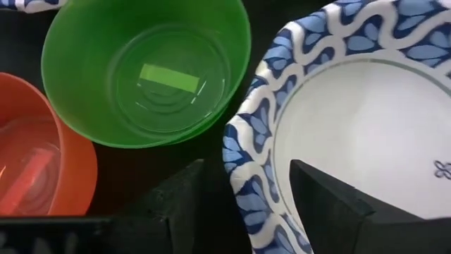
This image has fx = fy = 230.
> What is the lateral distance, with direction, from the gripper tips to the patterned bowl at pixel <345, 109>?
6.9 centimetres right
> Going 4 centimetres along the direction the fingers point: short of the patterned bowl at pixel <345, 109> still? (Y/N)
Y
